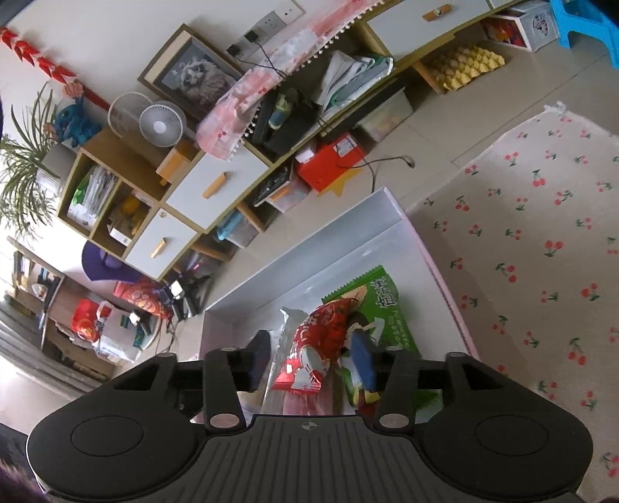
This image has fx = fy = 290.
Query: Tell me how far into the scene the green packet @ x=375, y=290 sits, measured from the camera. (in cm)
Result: 19.9 centimetres.
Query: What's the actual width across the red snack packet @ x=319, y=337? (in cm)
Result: I'd put it at 3.2 centimetres.
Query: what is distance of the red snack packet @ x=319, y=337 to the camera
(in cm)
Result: That's 18.1 centimetres.
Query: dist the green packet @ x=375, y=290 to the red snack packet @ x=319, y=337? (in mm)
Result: Straight line: 52 millimetres.
